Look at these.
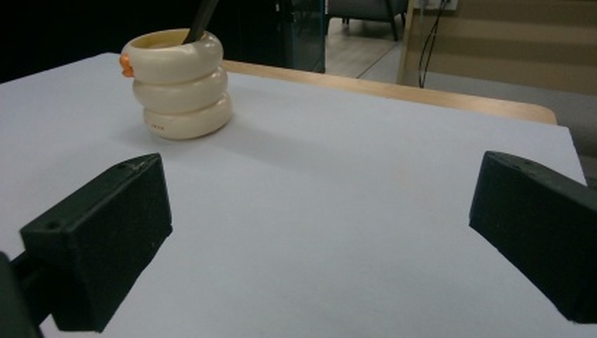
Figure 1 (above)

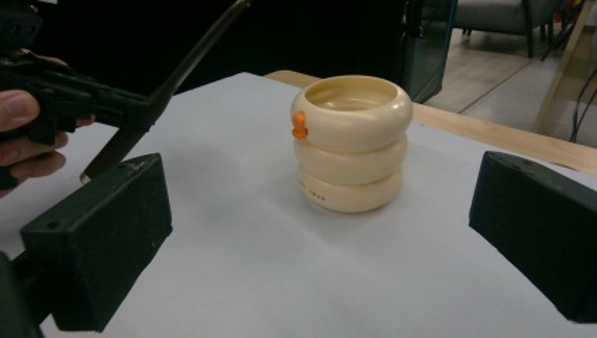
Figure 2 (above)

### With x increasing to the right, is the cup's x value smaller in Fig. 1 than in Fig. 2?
yes

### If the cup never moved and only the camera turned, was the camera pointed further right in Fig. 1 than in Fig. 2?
yes

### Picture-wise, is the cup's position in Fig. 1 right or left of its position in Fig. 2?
left

